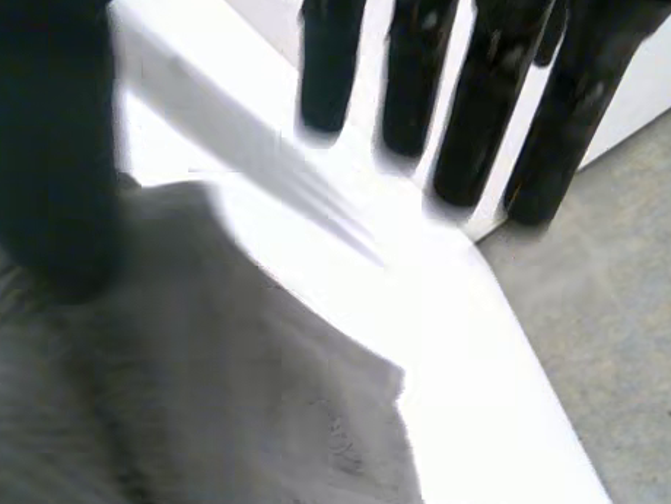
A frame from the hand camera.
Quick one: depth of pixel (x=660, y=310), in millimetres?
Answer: 673 millimetres
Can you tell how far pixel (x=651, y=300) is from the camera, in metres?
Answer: 0.686 metres
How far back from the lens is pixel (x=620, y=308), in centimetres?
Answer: 70.6 centimetres
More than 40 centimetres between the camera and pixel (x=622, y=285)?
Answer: yes
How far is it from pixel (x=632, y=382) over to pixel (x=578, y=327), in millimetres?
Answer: 98 millimetres
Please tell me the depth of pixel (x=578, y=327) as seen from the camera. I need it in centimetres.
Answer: 72.9 centimetres
